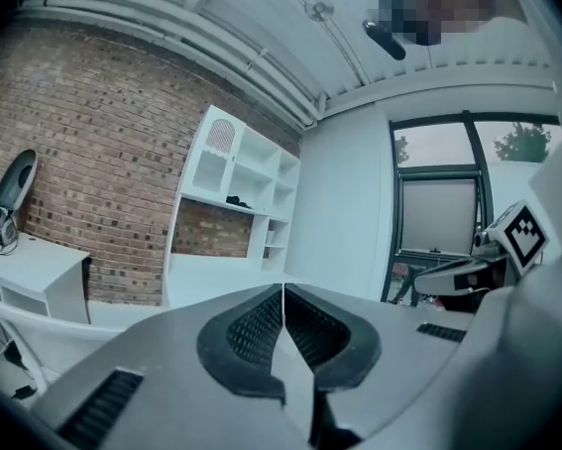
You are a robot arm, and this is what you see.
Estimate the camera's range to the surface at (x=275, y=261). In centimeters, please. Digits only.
153.6
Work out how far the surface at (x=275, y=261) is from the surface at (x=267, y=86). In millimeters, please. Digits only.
1808
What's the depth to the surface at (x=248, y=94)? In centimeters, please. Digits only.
132.1
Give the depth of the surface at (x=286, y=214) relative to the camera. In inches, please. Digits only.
59.3
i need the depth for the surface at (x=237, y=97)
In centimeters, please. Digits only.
124.4
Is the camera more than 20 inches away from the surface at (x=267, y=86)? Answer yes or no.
yes
